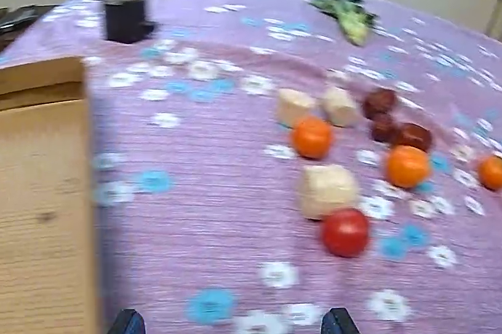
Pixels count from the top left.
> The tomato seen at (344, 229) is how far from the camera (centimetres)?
Somewhere near 21.8 centimetres.
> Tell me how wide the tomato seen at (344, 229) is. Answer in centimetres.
Somewhere near 2.9 centimetres.
